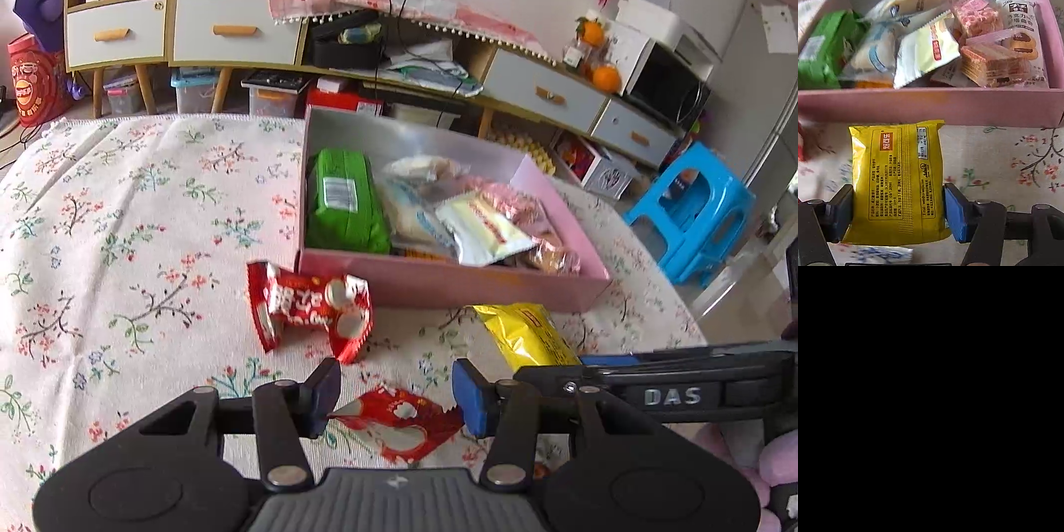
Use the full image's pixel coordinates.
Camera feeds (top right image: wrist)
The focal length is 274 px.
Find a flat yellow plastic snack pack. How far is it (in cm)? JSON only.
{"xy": [899, 182], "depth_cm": 13.3}
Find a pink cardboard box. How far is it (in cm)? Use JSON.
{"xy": [935, 109], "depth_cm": 20.0}
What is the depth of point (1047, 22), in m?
0.207
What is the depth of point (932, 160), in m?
0.138
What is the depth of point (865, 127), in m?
0.152
